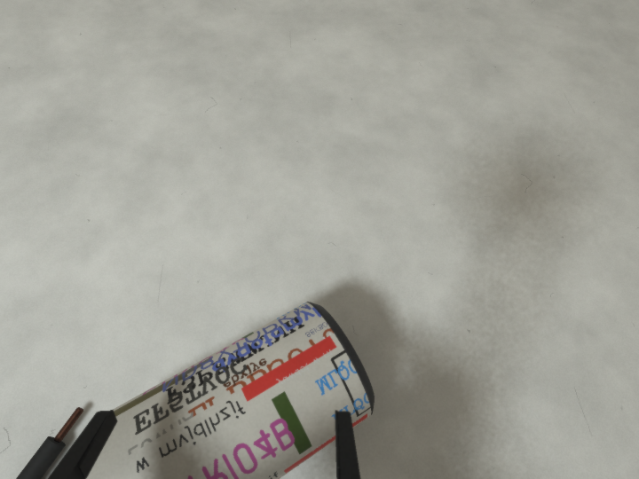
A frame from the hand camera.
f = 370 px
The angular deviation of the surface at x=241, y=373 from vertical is 70 degrees.
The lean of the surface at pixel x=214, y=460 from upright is 65 degrees.
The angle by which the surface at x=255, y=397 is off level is 2 degrees.
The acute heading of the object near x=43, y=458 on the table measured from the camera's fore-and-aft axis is 22 degrees.
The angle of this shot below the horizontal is 62 degrees.
